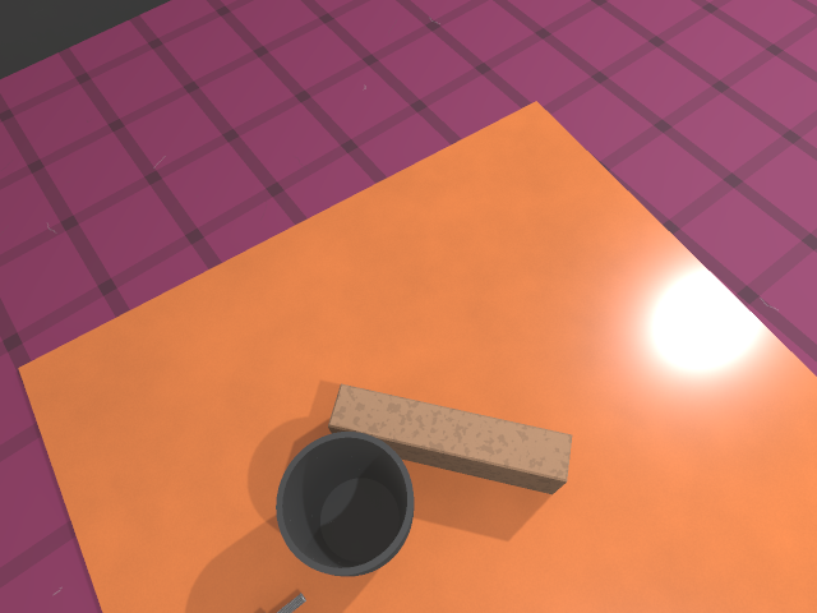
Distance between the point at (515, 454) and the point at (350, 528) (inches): 3.0 inches
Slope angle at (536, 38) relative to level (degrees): 0 degrees
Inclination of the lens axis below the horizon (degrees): 63 degrees
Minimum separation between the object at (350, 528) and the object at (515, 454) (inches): 0.2 inches
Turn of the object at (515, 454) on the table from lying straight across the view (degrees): 13 degrees
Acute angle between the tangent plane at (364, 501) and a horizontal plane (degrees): 0 degrees
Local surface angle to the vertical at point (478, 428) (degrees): 90 degrees
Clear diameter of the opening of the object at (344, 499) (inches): 1.7 inches
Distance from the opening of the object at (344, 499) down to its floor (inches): 2.0 inches
